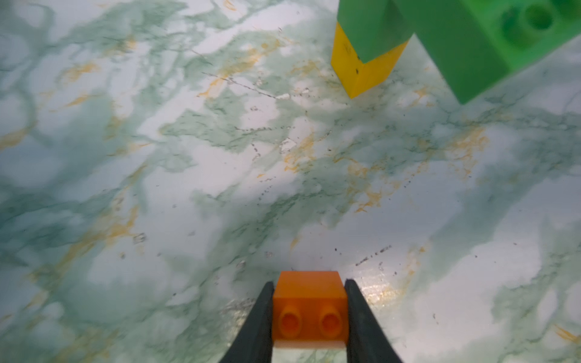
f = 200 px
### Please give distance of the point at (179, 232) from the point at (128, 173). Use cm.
5.8 centimeters

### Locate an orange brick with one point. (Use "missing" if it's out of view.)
(310, 309)

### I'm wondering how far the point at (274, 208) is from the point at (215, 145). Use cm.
6.4 centimeters

